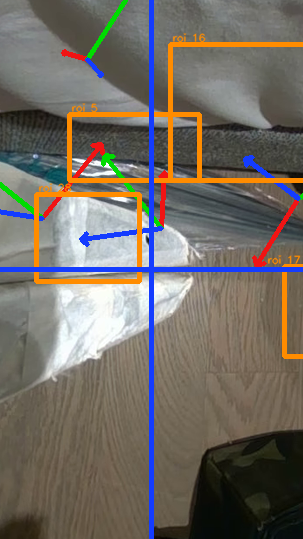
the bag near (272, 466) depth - 71 centimetres
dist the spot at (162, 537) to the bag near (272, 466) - 17 centimetres
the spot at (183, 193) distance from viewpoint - 69 centimetres
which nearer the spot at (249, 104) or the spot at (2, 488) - The spot at (249, 104)
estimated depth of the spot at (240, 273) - 75 centimetres
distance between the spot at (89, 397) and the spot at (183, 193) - 28 centimetres
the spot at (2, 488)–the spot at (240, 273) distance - 40 centimetres
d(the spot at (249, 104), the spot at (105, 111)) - 8 centimetres
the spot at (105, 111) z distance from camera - 31 centimetres
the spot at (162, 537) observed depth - 75 centimetres
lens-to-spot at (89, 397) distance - 72 centimetres
